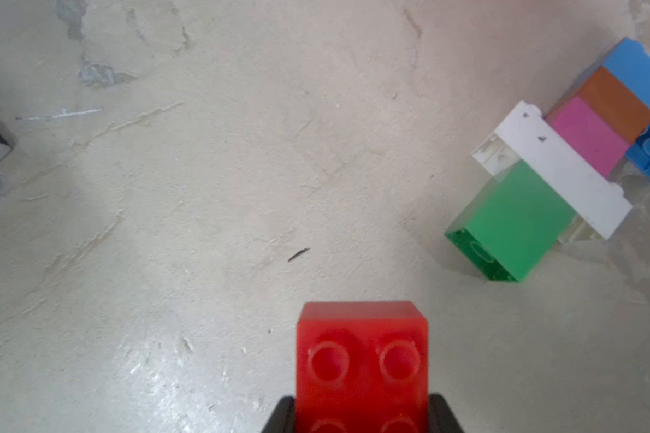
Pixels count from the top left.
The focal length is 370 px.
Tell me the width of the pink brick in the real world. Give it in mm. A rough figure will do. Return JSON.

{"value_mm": 18}

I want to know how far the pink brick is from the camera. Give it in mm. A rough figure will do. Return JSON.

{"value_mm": 162}

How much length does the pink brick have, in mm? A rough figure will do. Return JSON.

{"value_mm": 33}

